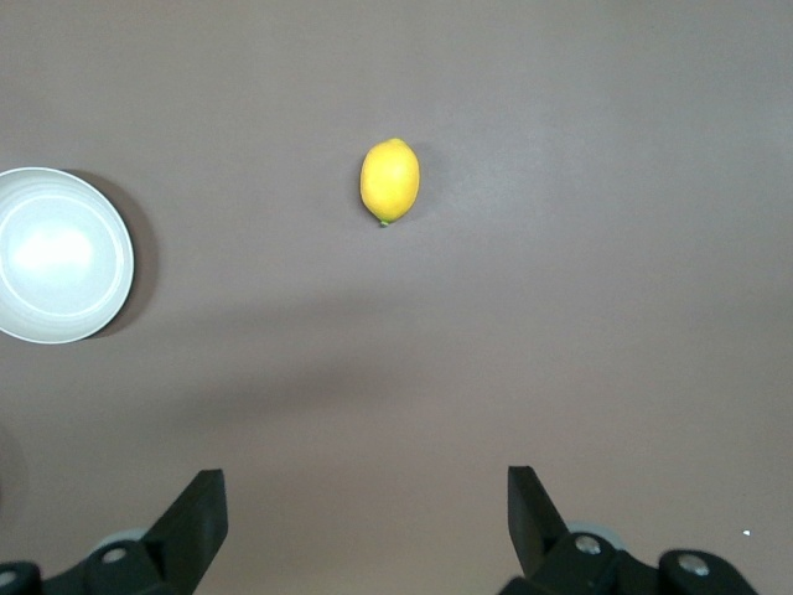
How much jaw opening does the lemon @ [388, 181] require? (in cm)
7 centimetres
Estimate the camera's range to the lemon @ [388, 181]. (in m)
0.50 metres
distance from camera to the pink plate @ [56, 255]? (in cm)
55 centimetres
